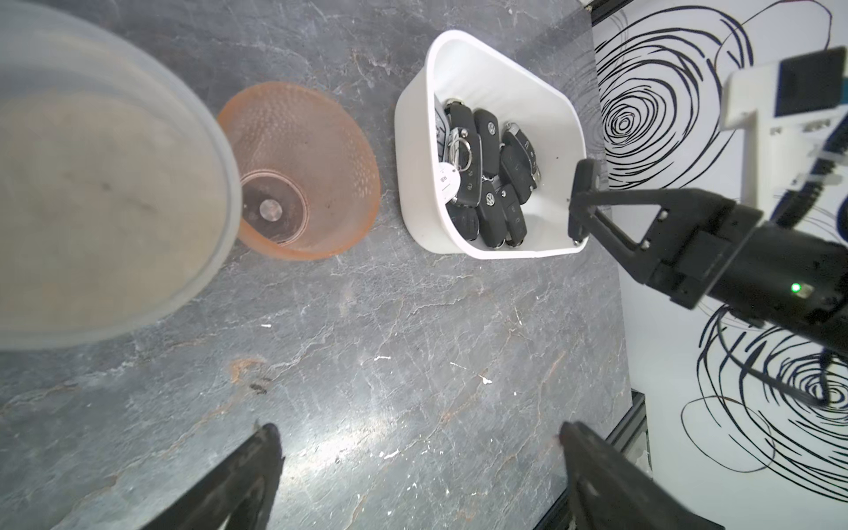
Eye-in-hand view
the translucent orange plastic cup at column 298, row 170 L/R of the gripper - left
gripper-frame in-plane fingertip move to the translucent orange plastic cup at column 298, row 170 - 3 inches to the left / 2 inches up
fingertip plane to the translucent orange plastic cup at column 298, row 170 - 5 inches
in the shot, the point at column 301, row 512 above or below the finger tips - below
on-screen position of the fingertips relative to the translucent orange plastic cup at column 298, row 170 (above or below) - below
